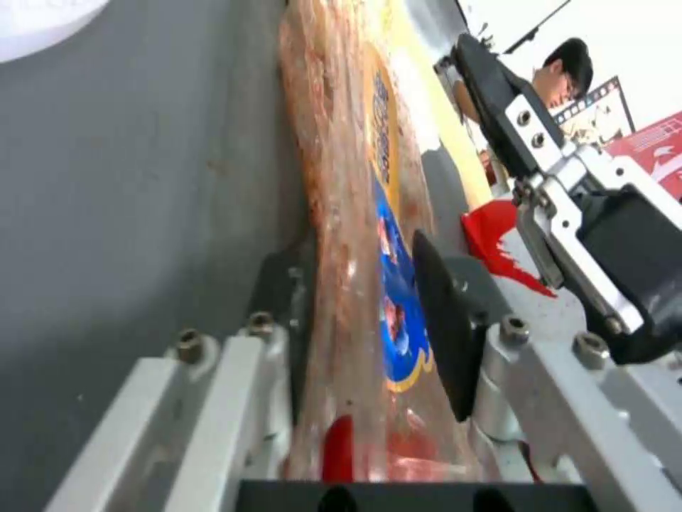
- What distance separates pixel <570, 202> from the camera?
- Approximately 0.143 meters
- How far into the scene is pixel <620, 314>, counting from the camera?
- Approximately 0.132 meters
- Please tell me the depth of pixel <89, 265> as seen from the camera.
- Approximately 0.083 meters
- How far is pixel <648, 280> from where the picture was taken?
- Approximately 0.128 meters
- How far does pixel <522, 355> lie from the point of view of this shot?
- Approximately 0.075 meters
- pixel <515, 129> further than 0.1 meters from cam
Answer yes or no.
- Yes
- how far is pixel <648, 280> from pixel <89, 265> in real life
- Approximately 0.183 meters
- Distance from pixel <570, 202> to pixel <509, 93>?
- Approximately 0.046 meters
